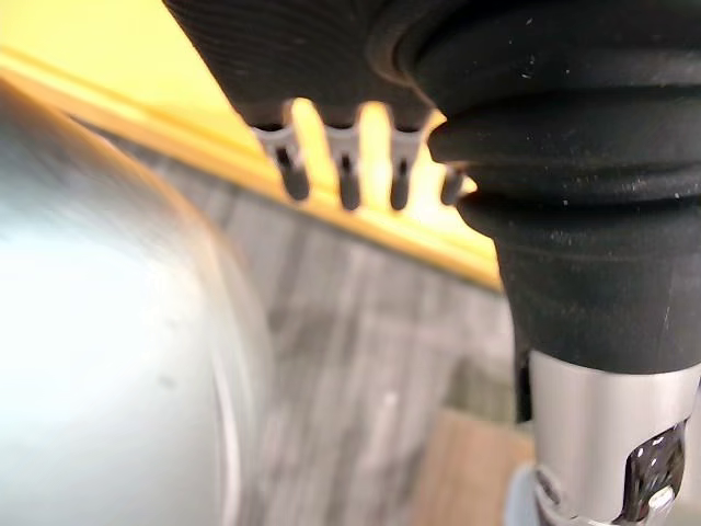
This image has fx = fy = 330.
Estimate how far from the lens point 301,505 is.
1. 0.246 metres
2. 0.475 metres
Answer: 2. 0.475 metres
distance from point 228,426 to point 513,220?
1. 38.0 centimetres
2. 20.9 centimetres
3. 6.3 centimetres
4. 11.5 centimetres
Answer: 4. 11.5 centimetres
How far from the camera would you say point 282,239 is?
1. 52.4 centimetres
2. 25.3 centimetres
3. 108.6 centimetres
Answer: 1. 52.4 centimetres
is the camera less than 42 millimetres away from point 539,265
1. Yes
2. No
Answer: 2. No
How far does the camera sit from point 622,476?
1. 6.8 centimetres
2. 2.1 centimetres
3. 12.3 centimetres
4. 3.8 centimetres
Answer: 1. 6.8 centimetres
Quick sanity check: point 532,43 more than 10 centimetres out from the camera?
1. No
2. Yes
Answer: 1. No
